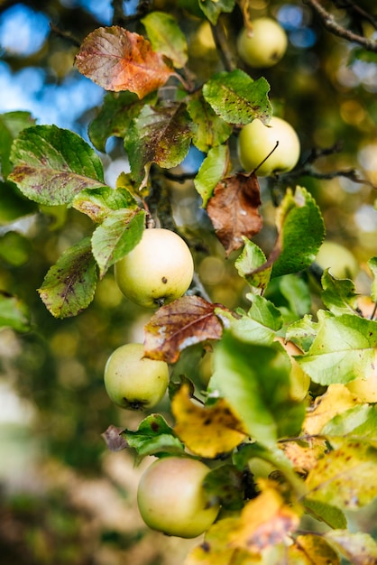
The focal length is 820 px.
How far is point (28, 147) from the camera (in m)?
0.68
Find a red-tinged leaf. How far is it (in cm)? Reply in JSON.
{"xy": [122, 61], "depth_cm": 71.0}
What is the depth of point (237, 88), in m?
0.70
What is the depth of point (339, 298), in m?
0.68
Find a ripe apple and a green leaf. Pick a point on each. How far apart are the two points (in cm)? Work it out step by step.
Ripe apple: pixel (176, 497), depth ~ 58.2 cm
Green leaf: pixel (256, 388), depth ~ 50.6 cm
Difference in the image plane ~ 10.1 cm
Depth difference = 58.2 - 50.6 = 7.6 cm
Total distance = sqrt(difference in the image plane**2 + depth difference**2) = sqrt(10.1**2 + 7.6**2) = 12.6 cm
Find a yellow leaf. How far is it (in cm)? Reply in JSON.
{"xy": [206, 425], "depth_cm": 53.3}
